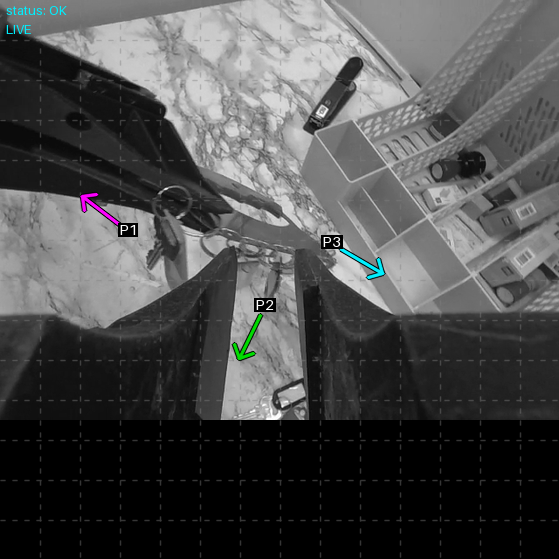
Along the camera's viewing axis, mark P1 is 0.162 m out.
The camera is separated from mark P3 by 0.425 m.
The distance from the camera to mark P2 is 0.383 m.
